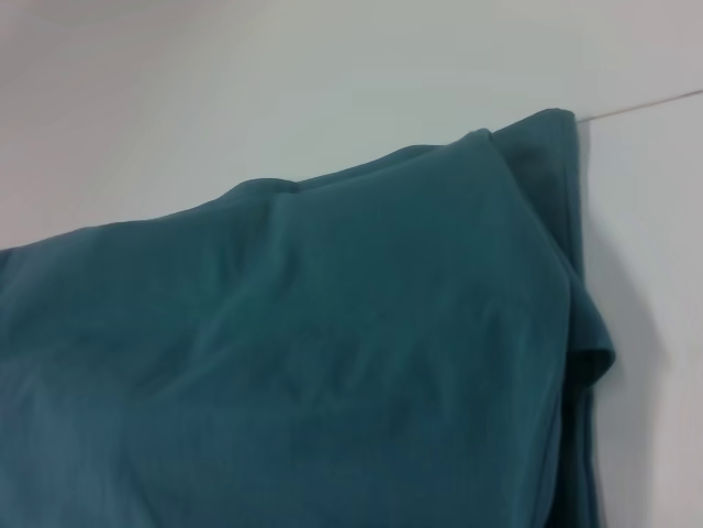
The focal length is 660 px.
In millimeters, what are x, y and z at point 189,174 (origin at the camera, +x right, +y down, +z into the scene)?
(-115, -64, 458)

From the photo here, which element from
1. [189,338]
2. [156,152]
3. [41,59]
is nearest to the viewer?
[189,338]

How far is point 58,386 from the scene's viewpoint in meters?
0.354

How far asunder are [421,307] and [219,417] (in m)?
0.101

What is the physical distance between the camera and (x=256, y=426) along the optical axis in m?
0.284

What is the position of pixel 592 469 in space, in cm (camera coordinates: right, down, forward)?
(8.2, 7.0, 23.4)

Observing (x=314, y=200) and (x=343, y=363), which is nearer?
(x=343, y=363)

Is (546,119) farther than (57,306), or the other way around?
(57,306)

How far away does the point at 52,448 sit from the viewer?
32.8 centimetres

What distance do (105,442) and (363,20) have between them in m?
0.349

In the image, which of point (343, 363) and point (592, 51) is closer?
point (343, 363)

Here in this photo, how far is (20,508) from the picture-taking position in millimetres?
312

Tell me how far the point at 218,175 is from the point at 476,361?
0.801 feet

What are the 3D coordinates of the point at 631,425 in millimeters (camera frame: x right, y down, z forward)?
(97, 56, 238)

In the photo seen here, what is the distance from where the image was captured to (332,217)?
356 mm

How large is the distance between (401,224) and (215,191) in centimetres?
15.1

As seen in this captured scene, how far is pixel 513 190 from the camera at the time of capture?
0.318m

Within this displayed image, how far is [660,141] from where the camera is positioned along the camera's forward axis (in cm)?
31.1

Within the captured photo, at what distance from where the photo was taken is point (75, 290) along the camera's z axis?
407mm

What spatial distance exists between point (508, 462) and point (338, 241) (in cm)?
14.5

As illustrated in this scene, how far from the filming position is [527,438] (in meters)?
0.241

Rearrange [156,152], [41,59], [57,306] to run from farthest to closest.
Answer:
[41,59] → [156,152] → [57,306]

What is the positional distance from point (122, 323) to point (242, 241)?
80 mm
